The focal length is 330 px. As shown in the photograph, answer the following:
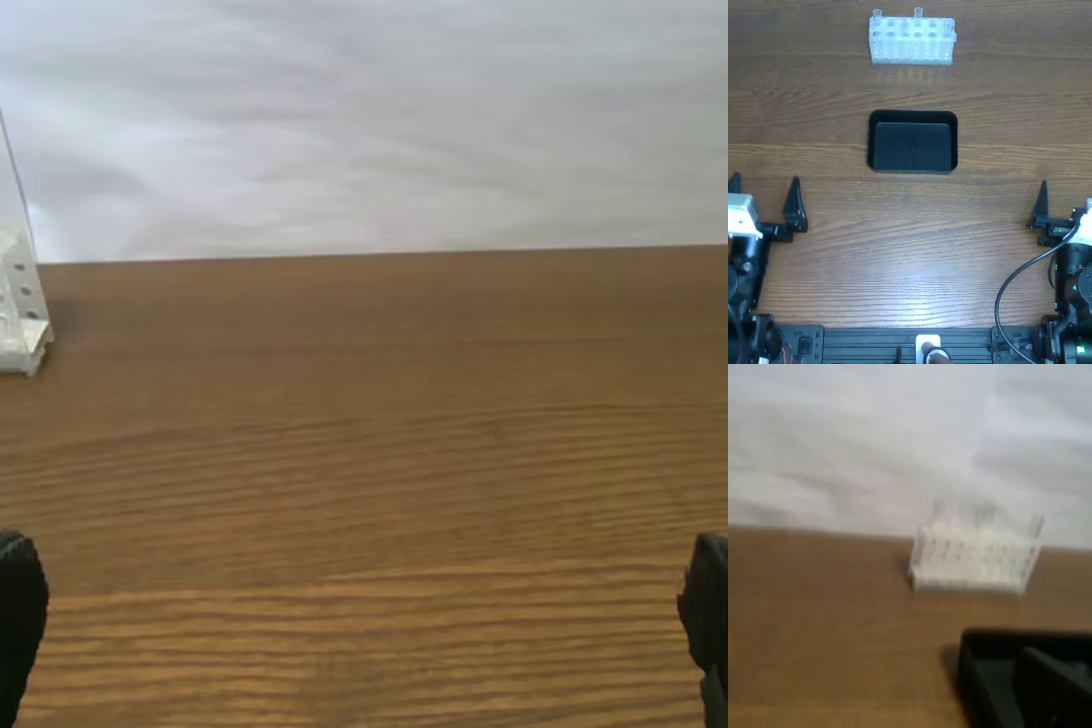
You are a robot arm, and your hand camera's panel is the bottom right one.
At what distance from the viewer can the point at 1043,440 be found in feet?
2.15

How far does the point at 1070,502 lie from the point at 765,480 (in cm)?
60.9

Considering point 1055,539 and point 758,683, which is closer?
point 758,683

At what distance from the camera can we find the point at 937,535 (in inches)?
18.98

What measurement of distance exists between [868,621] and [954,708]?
14.4 cm

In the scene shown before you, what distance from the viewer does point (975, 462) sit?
64.1cm

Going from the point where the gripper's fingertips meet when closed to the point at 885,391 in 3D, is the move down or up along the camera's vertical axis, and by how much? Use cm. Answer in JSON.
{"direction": "up", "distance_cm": 29.5}

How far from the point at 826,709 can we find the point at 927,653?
0.455 feet

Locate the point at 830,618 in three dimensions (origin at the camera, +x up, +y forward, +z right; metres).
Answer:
(-0.092, 0.404, -0.101)

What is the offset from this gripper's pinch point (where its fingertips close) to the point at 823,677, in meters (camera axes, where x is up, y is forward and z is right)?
(-0.097, 0.224, -0.070)

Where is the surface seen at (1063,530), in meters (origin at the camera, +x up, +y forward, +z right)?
(0.033, 0.763, 0.320)

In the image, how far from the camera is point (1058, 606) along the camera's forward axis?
55.4 cm

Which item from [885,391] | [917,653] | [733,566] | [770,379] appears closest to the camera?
[917,653]

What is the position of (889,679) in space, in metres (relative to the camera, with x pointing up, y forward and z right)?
(-0.139, 0.341, -0.022)

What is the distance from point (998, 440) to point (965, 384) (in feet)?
0.39

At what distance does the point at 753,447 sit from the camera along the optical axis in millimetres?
532

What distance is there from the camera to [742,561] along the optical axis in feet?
1.56

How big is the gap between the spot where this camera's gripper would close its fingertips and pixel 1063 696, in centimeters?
5.3

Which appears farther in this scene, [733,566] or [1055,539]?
[1055,539]

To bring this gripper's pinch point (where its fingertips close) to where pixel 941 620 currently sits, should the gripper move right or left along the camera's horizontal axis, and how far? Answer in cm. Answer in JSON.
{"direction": "right", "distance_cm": 5.7}

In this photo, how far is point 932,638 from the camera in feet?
1.36

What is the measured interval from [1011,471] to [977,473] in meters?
0.07

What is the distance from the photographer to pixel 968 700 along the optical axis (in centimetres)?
34.0

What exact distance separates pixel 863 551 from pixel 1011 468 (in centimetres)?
32.5

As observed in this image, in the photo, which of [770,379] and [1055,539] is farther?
[1055,539]

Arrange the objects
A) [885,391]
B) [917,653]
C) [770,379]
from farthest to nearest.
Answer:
[885,391] → [770,379] → [917,653]

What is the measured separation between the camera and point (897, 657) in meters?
0.37
